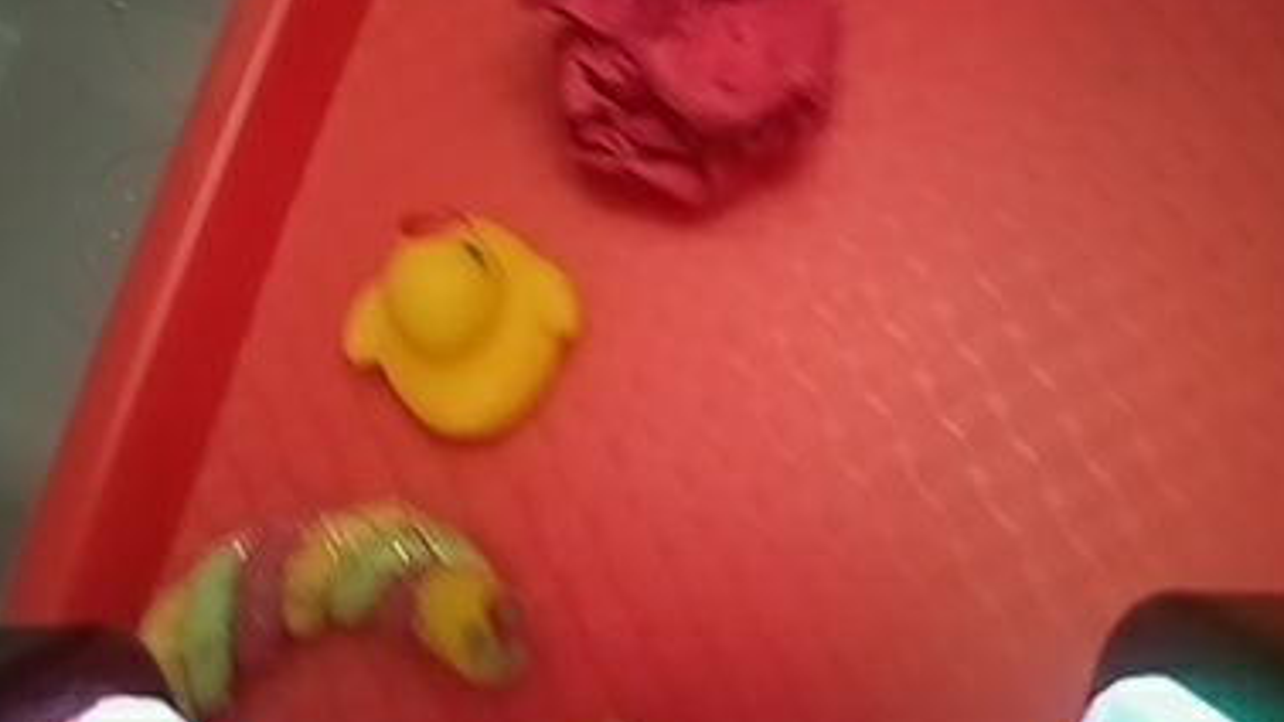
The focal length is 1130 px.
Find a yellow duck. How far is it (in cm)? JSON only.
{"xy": [468, 318], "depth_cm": 17.1}
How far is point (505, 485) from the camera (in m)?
0.185
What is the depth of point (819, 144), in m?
0.191
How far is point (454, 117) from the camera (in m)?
0.199
